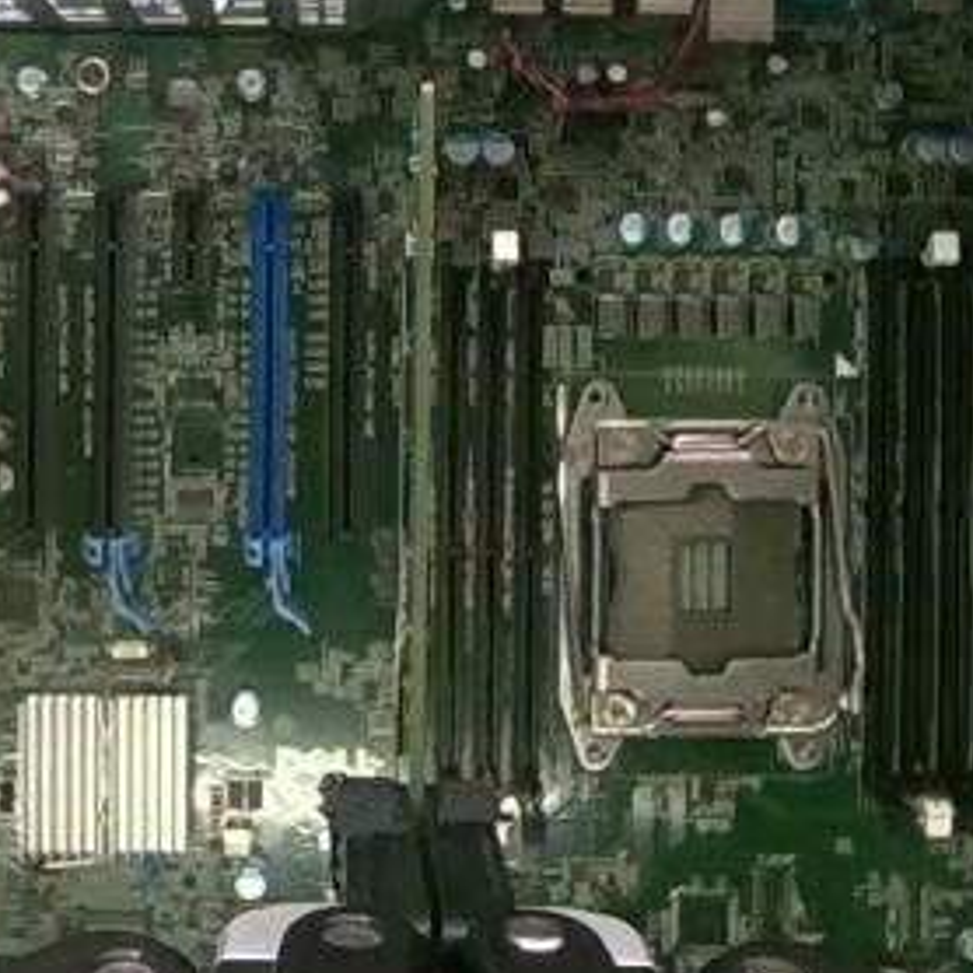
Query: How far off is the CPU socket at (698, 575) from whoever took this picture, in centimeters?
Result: 36.4 cm
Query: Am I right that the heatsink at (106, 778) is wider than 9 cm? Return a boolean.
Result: False
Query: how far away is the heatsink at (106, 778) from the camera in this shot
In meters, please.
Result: 0.360 m
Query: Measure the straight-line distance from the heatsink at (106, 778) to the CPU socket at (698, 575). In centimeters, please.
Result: 16.4 cm
